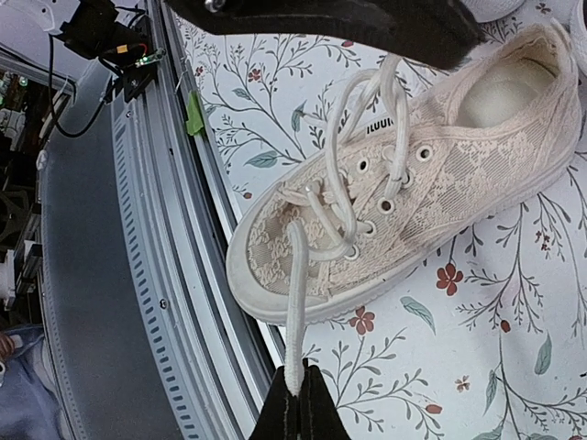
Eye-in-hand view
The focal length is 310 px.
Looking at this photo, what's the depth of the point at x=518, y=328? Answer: 147 millimeters.
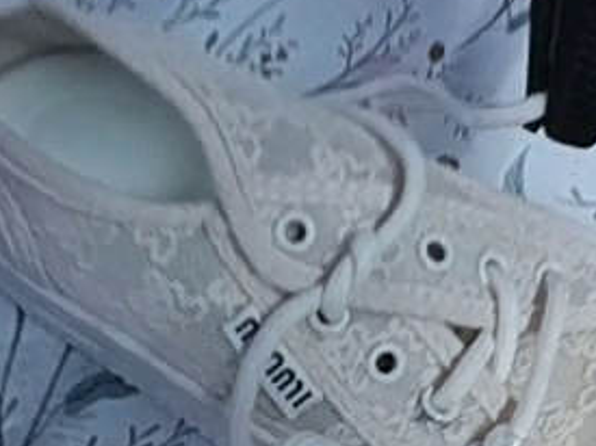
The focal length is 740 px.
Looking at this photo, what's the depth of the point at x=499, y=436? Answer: 150 millimeters.
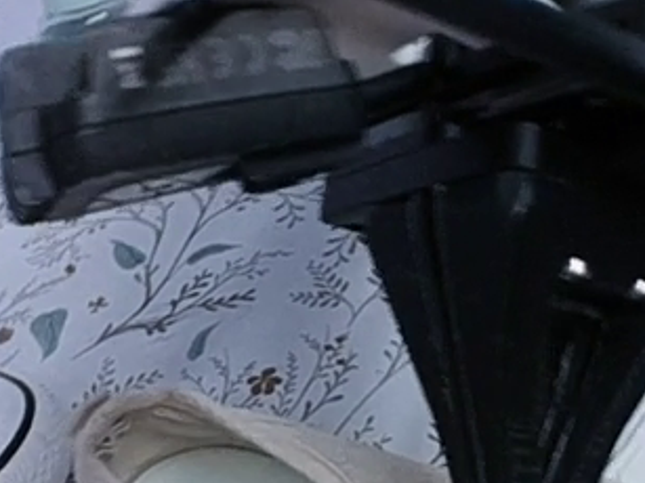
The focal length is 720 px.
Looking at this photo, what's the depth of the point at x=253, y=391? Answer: 279 millimeters.
